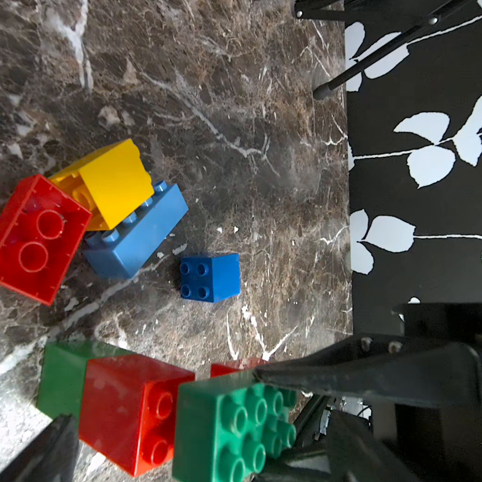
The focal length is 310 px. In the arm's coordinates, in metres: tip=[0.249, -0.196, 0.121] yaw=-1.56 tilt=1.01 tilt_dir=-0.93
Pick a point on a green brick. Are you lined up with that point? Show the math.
Green brick: pixel (60, 379)
Where the gripper would land if it went straight down: (98, 387)
Gap right in the image ~ 0.004 m
Gap up in the image ~ -0.005 m (measured parallel to the ground, though from here the point appears above the landing spot)
Image right, in the arm's axes = (cos(yaw), sin(yaw)) = (cos(-1.56), sin(-1.56)) = (0.011, -1.000)
Image up, in the arm's axes = (-sin(yaw), cos(yaw)) = (1.000, 0.011)
Move = gap right * image right + gap up * image up = 0.004 * (0.011, -1.000) + (-0.005) * (1.000, 0.011) = (-0.005, -0.004) m
Goal = tip + move = (0.249, -0.196) + (-0.005, -0.004) = (0.244, -0.200) m
Length of the move = sqrt((-0.005)**2 + (-0.004)**2) = 0.006 m
Lined up (within 0.02 m)? 0.006 < 0.02, so yes
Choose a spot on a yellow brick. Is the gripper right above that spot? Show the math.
Yellow brick: pixel (114, 181)
Where the gripper would land if it went straight down: (98, 387)
Gap right in the image ~ 0.023 m
Gap up in the image ~ 0.087 m
Image right, in the arm's axes = (cos(yaw), sin(yaw)) = (cos(-1.56), sin(-1.56)) = (0.011, -1.000)
Image up, in the arm's axes = (-sin(yaw), cos(yaw)) = (1.000, 0.011)
Move = gap right * image right + gap up * image up = 0.023 * (0.011, -1.000) + 0.087 * (1.000, 0.011) = (0.087, -0.022) m
Goal = tip + move = (0.249, -0.196) + (0.087, -0.022) = (0.336, -0.218) m
Length of the move = sqrt(0.087**2 + (-0.022)**2) = 0.090 m
Lined up (within 0.02 m)? 0.090 >= 0.02, so no
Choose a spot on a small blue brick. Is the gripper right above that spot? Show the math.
Small blue brick: pixel (211, 275)
Where the gripper would land if it went straight down: (98, 387)
Gap right in the image ~ 0.111 m
Gap up in the image ~ 0.039 m
Image right, in the arm's axes = (cos(yaw), sin(yaw)) = (cos(-1.56), sin(-1.56)) = (0.011, -1.000)
Image up, in the arm's axes = (-sin(yaw), cos(yaw)) = (1.000, 0.011)
Move = gap right * image right + gap up * image up = 0.111 * (0.011, -1.000) + 0.039 * (1.000, 0.011) = (0.040, -0.111) m
Goal = tip + move = (0.249, -0.196) + (0.040, -0.111) = (0.289, -0.307) m
Length of the move = sqrt(0.040**2 + (-0.111)**2) = 0.118 m
Lined up (within 0.02 m)? 0.118 >= 0.02, so no
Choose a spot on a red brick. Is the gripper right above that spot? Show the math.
Red brick: pixel (33, 237)
Where the gripper would land if it went straight down: (98, 387)
Gap right in the image ~ -0.011 m
Gap up in the image ~ 0.058 m
Image right, in the arm's axes = (cos(yaw), sin(yaw)) = (cos(-1.56), sin(-1.56)) = (0.011, -1.000)
Image up, in the arm's axes = (-sin(yaw), cos(yaw)) = (1.000, 0.011)
Move = gap right * image right + gap up * image up = -0.011 * (0.011, -1.000) + 0.058 * (1.000, 0.011) = (0.058, 0.012) m
Goal = tip + move = (0.249, -0.196) + (0.058, 0.012) = (0.307, -0.184) m
Length of the move = sqrt(0.058**2 + 0.012**2) = 0.059 m
Lined up (within 0.02 m)? 0.059 >= 0.02, so no
